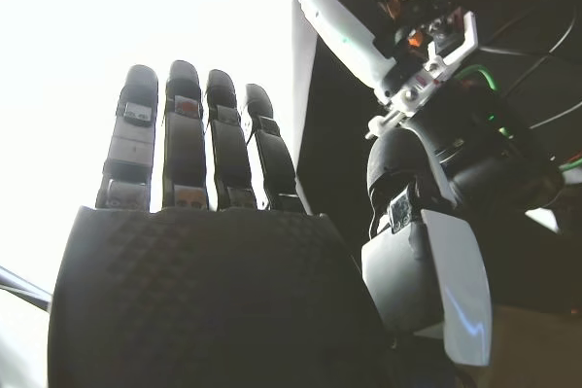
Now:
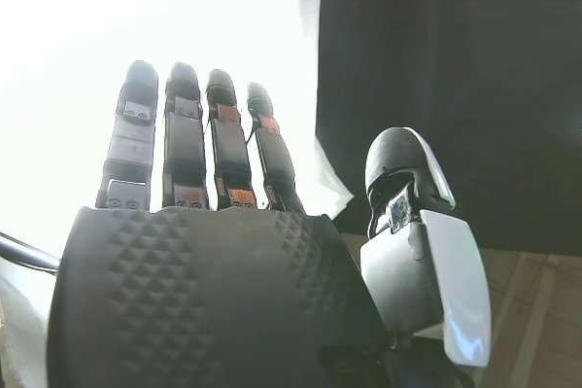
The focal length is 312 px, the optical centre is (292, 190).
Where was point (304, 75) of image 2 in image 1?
[293, 115]
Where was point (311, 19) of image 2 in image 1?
[306, 65]
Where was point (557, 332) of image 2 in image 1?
[504, 381]
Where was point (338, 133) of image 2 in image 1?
[318, 172]
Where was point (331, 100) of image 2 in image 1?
[315, 141]
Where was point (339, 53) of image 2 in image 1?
[328, 99]
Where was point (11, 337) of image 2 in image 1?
out of view
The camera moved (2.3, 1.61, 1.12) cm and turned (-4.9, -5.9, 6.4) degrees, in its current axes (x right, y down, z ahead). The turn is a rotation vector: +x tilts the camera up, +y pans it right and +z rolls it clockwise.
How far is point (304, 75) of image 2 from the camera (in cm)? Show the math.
Same point in image 1: (293, 115)
Lens distortion: small
Corrected for the turn = (293, 115) rotated by (4.9, 5.9, -6.4) degrees = (315, 84)
Parallax in x = 315 - 304 = 11 px
Pixels from centre = 315 - 292 = 23 px
Depth = (focal length · move right - pixels from centre · move ahead) / parallax = (312 · 2.3 - 23 · 1.12) / 11 = (717.6 - 25.76) / 11 = 691.84 / 11 = 62.9 cm
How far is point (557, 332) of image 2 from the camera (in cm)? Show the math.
Same point in image 1: (504, 381)
Lens distortion: too large to triangulate
Depth ≈ 156.7 cm
